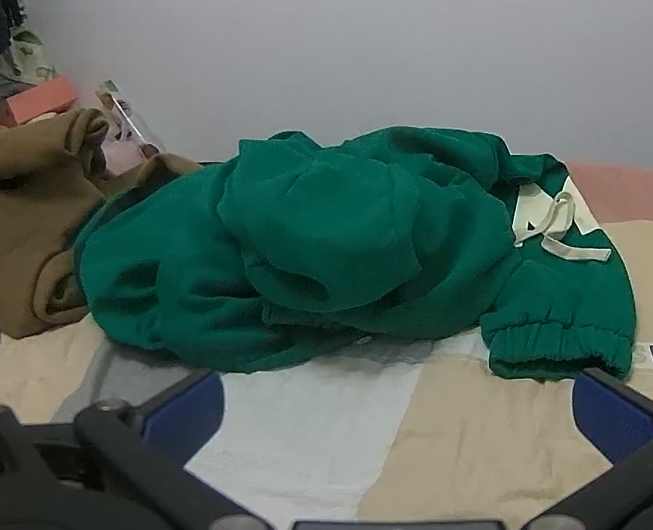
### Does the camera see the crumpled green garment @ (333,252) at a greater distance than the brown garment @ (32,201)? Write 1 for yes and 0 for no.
0

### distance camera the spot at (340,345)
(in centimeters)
46.6 cm

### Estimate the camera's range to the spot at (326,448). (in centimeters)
36.6 cm

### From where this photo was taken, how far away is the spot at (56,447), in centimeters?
8.4 cm

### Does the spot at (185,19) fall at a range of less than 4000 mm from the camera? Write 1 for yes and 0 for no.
1

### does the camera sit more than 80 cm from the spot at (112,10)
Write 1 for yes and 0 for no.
1

